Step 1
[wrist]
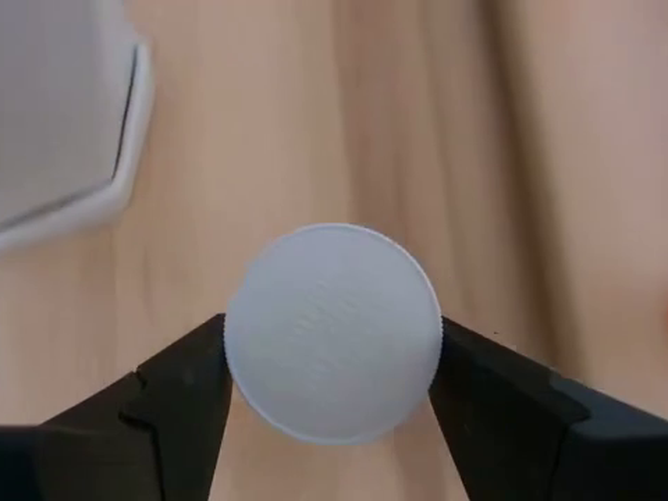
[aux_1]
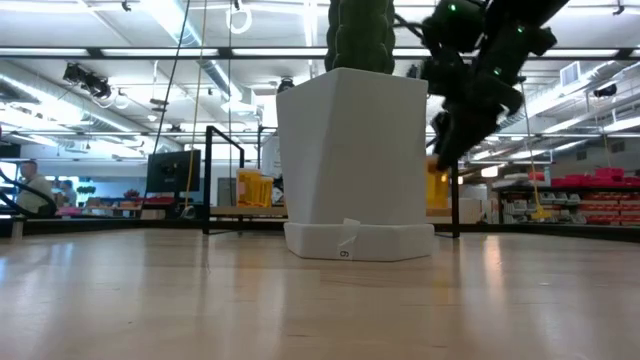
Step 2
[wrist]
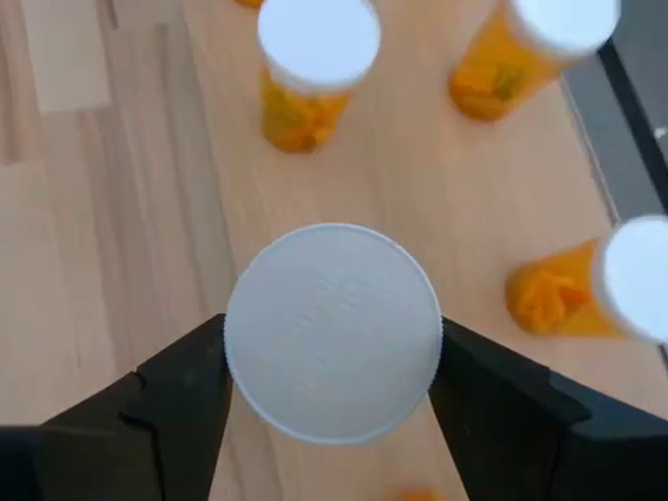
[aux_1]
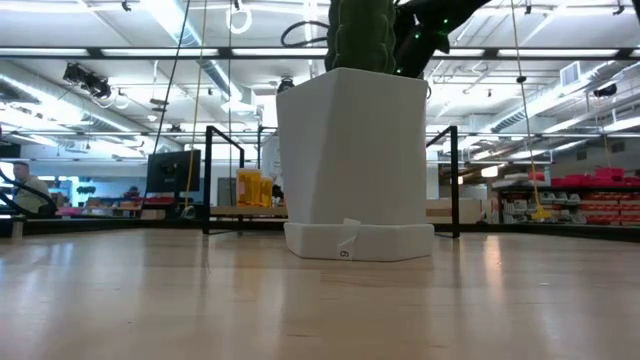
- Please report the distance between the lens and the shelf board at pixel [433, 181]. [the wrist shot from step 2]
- Around 24.0 cm.
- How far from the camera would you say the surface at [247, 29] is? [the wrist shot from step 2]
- Close to 23.7 cm.
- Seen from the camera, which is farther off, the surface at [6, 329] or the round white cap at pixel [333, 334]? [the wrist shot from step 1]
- Looks like the surface at [6, 329].
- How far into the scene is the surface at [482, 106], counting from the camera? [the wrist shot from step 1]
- Its depth is about 24.1 cm.
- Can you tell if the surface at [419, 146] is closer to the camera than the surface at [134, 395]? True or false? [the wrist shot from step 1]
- False
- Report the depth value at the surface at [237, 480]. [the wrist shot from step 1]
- Depth: 18.7 cm.
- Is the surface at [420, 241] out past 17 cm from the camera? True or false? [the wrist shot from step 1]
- True
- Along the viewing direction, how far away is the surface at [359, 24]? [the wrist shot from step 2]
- Close to 17.1 cm.
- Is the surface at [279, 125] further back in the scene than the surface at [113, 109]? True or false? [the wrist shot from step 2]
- False
